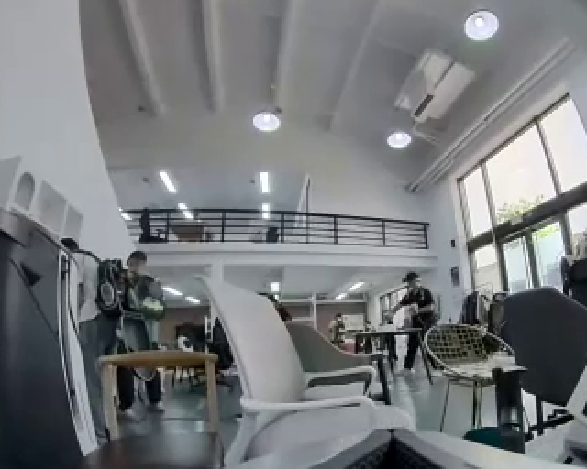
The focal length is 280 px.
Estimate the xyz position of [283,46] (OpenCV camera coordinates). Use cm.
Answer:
(-36.7, -358.8, 517.1)

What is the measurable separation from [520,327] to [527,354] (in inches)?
4.44

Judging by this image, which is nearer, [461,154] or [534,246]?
[534,246]

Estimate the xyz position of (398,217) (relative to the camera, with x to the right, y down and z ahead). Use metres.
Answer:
(2.576, -0.504, 6.648)

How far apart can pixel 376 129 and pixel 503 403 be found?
708.4cm

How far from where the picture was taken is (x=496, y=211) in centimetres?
459.5

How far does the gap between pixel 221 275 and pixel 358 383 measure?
210.51 inches

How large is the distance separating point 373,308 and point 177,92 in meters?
6.816

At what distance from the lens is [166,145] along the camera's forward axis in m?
6.650

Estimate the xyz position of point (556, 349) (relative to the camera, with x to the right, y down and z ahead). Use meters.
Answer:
(0.783, 0.324, 0.538)

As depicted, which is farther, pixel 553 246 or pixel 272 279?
pixel 272 279

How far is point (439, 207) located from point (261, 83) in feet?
16.323

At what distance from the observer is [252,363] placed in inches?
25.12

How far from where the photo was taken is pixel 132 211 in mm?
6368

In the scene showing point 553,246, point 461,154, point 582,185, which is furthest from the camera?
point 461,154

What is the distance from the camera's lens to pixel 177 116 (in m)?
6.725

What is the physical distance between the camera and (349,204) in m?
6.652

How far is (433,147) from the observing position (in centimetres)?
612.1

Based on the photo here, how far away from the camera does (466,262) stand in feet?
16.918

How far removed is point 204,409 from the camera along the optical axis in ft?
8.874

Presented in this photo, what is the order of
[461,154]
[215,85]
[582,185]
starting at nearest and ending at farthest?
[582,185]
[461,154]
[215,85]

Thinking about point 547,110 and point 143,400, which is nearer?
point 143,400

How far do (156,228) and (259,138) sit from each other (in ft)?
10.001
